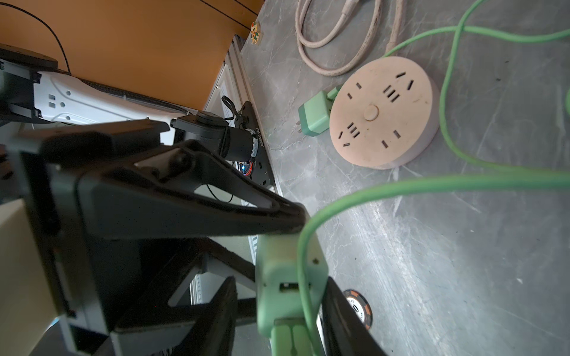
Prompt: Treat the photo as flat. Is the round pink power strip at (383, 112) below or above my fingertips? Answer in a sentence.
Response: In the photo, the round pink power strip at (383, 112) is above the fingertips.

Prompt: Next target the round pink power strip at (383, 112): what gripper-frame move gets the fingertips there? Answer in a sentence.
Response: To bring the fingertips to the round pink power strip at (383, 112), the gripper must move 10 cm right, 5 cm up and 13 cm forward.

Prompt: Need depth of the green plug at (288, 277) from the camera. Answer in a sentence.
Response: The picture puts the green plug at (288, 277) at a depth of 7 cm.

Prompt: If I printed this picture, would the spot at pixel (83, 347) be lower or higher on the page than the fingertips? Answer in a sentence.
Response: In the picture, the spot at pixel (83, 347) appears lower than the fingertips.

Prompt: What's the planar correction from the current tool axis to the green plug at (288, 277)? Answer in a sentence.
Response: The sideways and vertical offset from the gripper's axis to the green plug at (288, 277) is 0 cm right and 2 cm up.

